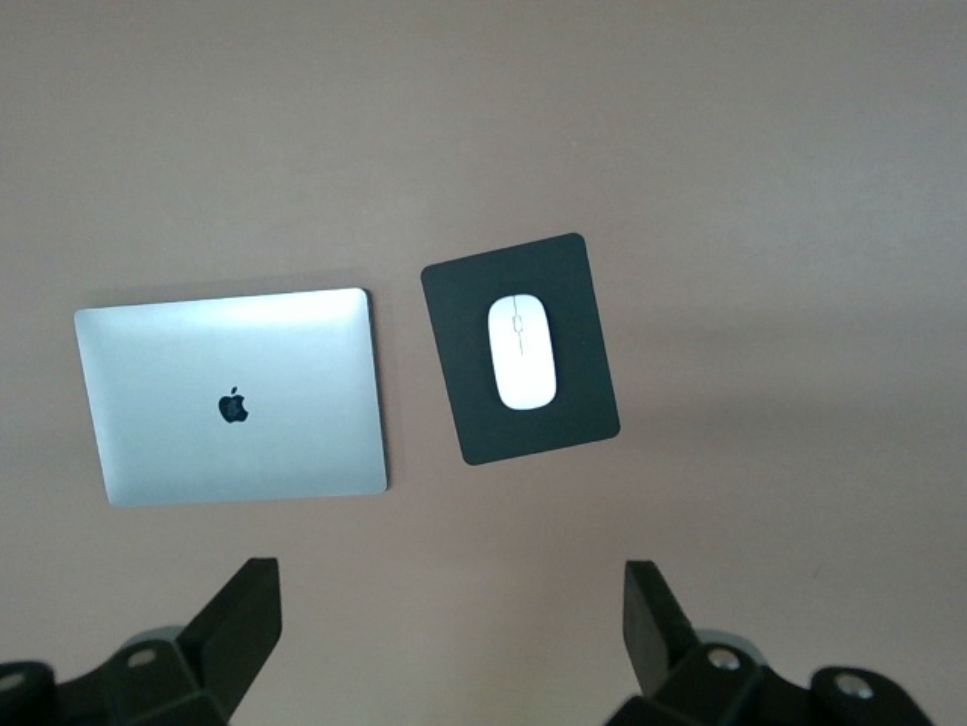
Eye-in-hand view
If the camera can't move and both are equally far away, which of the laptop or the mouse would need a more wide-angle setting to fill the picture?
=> The laptop
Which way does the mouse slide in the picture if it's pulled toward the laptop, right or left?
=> Left
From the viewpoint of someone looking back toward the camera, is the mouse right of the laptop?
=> No
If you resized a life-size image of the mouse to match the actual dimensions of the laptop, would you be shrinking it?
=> No
